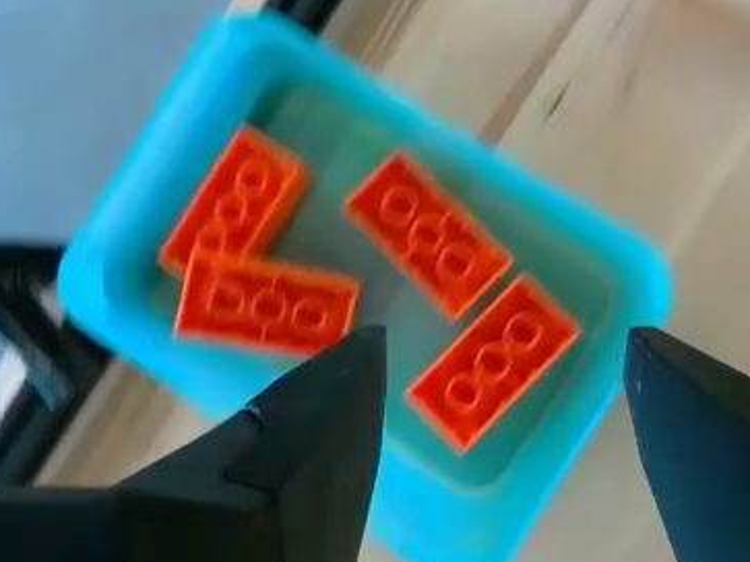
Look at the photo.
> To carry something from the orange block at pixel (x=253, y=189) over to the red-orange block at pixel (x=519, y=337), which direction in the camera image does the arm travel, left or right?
right
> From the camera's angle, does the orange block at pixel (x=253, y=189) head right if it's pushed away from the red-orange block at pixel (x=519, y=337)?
no
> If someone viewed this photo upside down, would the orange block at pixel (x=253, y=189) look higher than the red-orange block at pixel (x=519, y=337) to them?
no
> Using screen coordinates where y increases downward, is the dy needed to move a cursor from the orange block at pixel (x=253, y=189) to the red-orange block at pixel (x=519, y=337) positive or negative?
positive
